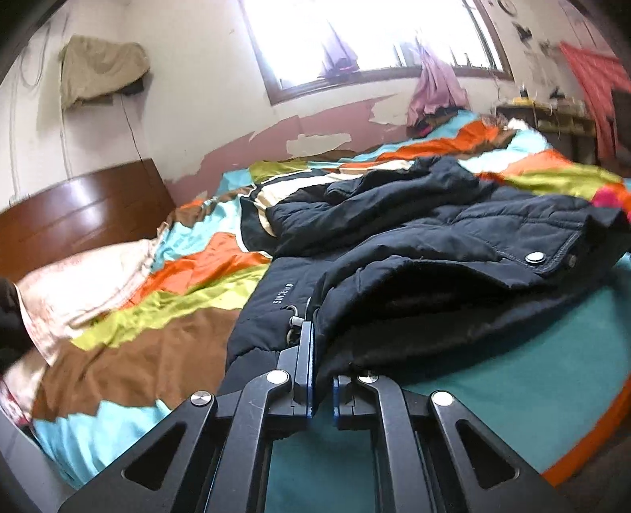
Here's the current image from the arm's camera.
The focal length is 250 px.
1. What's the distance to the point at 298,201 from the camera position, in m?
About 0.612 metres.
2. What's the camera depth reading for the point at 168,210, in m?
I'd say 1.355 metres.
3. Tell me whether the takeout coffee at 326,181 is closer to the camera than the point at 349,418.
I don't see the takeout coffee anywhere in the frame.
